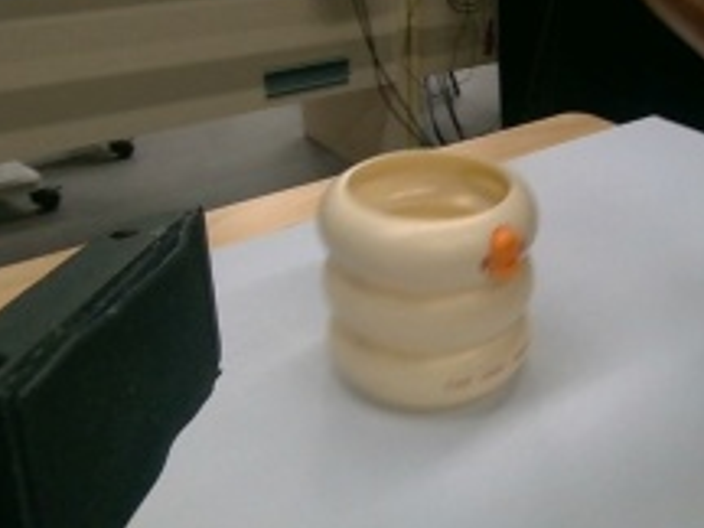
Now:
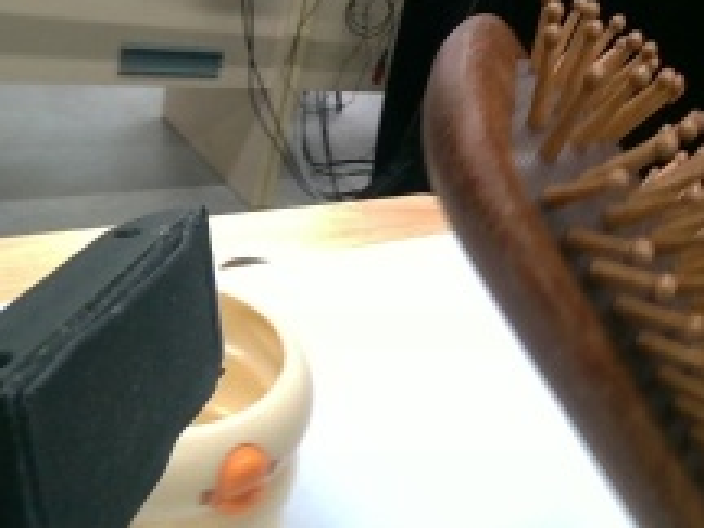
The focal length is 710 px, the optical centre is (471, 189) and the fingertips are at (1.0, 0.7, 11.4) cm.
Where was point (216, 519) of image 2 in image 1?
[489, 292]
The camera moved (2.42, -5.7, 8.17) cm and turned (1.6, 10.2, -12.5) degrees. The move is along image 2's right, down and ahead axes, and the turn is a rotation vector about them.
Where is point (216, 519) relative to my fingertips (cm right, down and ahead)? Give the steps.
Match in image 1: (489, 292)
Lens distortion: small
Without the rotation = (489, 292) rotated by (-1.6, -10.2, 12.5) degrees = (337, 301)
Disparity in y = 301 - 519 = -218 px
Pixels from centre = 301 - 189 = 112 px
Depth = (focal length * move down - pixels from centre * move ahead) / disparity = (710 * (-5.7) - 112 * 8.17) / (-218) = (-4047 - 915.04) / (-218) = -4962.04 / (-218) = 22.8 cm
Right of the camera = (x - centre x) * depth / focal length = (216 - 471) * 22.8 / 710 = -8.2 cm
Down from the camera = (y - centre y) * depth / focal length = (519 - 189) * 22.8 / 710 = 10.6 cm
Offset = (right, down, depth) - fingertips = (-8.2, 10.6, 22.8) - (1.0, 0.7, 11.4) = (-9.2, 9.9, 11.4) cm
Would closing now pinch that exact spot? no
